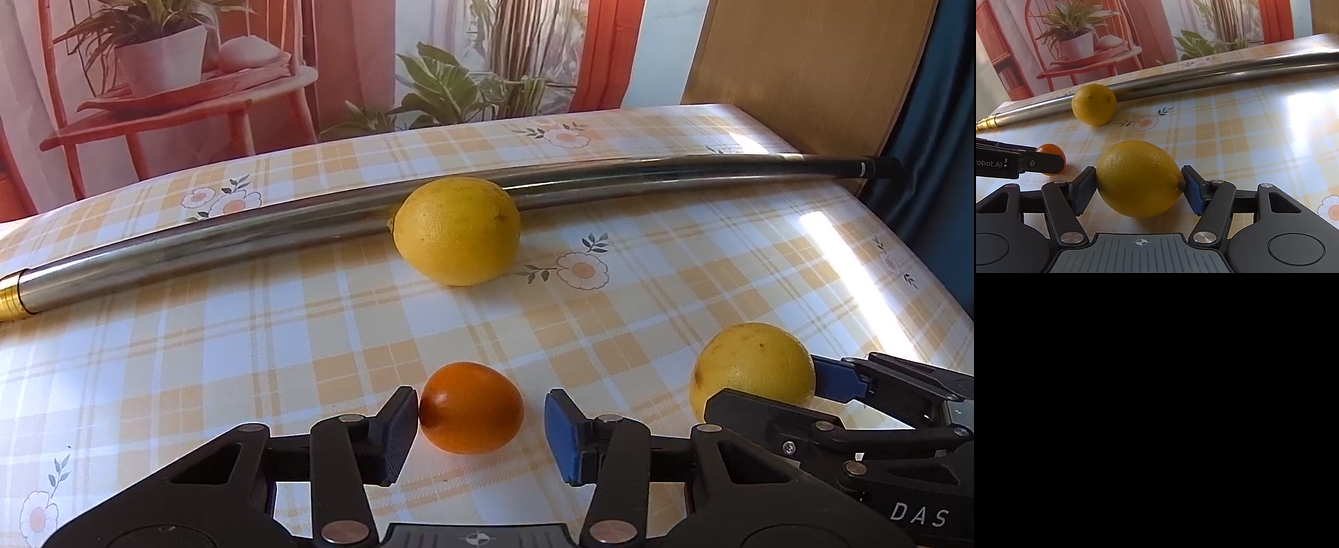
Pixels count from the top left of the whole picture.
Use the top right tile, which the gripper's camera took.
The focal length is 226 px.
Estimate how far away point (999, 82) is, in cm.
114.7
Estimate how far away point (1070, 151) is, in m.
0.268
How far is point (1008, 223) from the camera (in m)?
0.057
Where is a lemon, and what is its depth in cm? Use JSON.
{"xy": [1139, 178], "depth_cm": 11.8}
